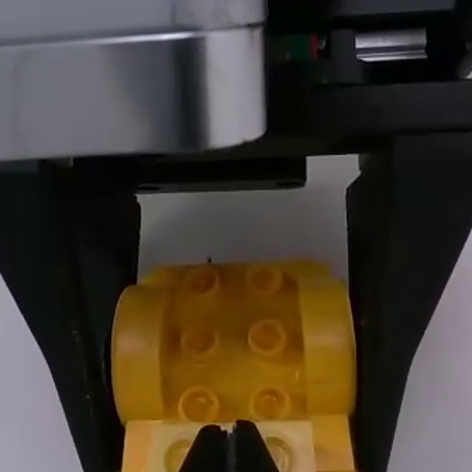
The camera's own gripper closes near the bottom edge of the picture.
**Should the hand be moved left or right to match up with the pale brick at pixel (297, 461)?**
right

